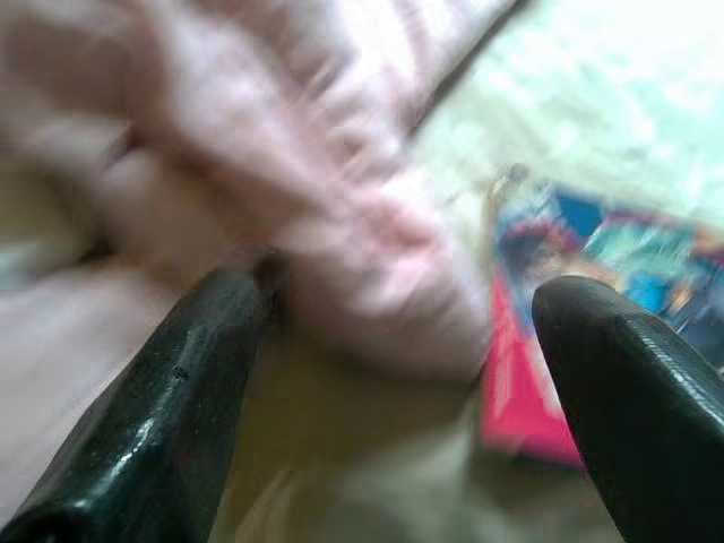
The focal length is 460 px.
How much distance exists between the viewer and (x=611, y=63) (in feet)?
1.226

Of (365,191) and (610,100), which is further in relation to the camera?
(610,100)

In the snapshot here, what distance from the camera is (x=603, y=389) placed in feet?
0.248

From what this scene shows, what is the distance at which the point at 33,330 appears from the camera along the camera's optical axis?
4.72 inches

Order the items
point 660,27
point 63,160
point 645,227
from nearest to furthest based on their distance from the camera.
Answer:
point 63,160 → point 645,227 → point 660,27

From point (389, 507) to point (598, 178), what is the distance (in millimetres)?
241

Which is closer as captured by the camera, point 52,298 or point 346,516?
point 52,298

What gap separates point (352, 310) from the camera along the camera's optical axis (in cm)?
15.3

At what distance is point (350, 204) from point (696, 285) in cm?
21.0

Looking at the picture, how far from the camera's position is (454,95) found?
0.997 feet

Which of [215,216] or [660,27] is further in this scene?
[660,27]

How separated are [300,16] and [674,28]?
1.352ft

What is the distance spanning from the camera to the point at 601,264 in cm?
24.4

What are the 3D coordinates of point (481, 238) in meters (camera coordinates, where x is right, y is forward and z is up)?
(0.060, 0.240, 0.018)

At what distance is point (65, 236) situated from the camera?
139mm

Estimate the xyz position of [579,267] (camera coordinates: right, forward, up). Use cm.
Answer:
(11.2, 24.0, 0.3)

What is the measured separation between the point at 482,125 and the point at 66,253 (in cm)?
24.7

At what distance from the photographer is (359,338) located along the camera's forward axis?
6.42 inches

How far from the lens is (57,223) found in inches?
5.50

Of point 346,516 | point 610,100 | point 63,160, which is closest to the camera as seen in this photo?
point 63,160

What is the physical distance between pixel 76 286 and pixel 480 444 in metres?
0.163

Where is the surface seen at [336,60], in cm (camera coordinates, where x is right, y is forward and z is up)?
(-1.4, 20.5, 9.5)

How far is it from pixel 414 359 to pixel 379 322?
0.029 m
